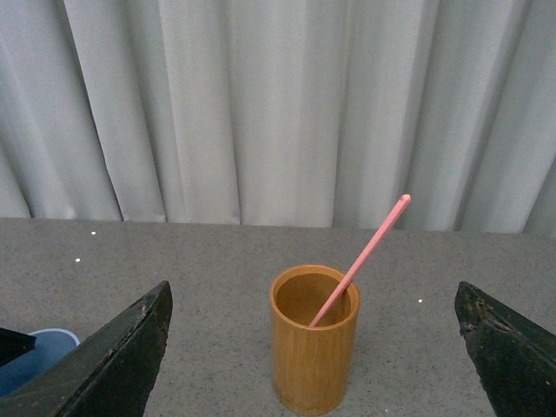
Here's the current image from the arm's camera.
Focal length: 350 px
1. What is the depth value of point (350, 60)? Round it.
51 centimetres
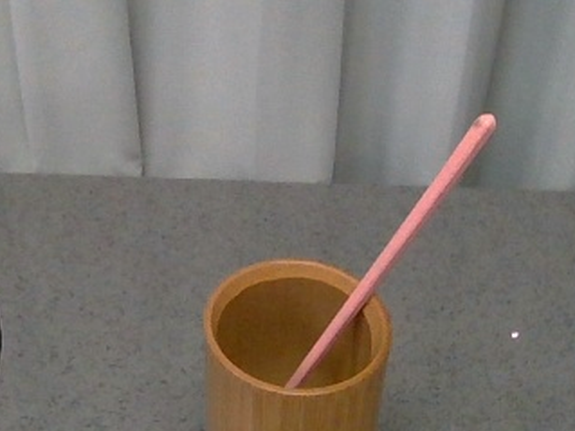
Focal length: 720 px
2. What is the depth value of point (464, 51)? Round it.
59 centimetres
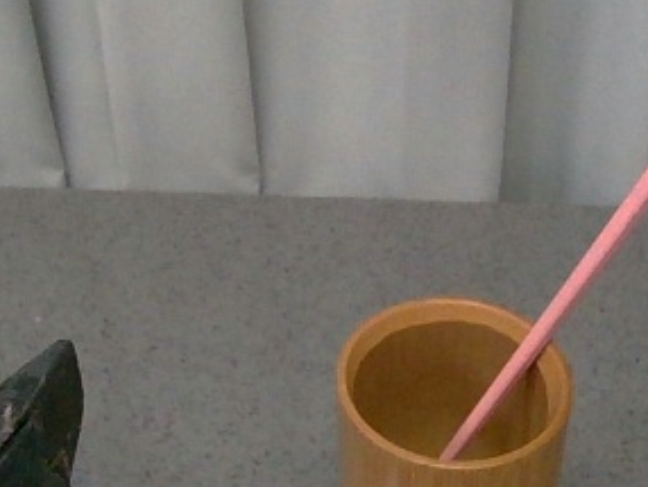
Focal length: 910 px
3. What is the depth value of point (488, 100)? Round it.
59 centimetres
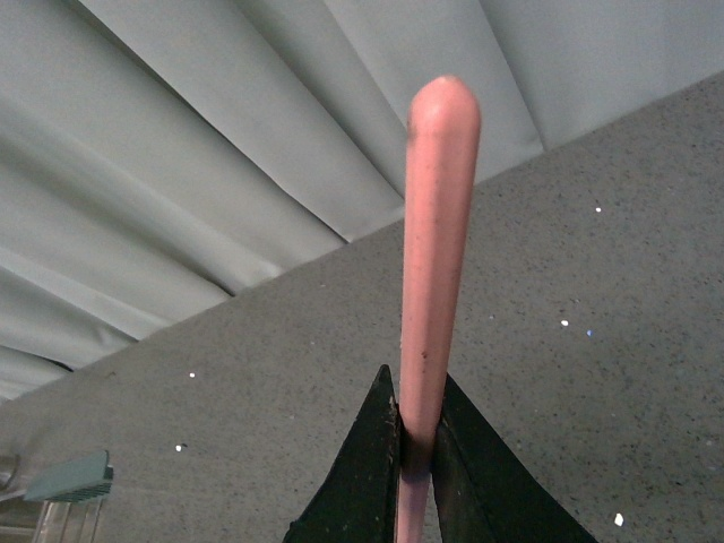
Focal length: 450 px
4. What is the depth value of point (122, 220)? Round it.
49 centimetres
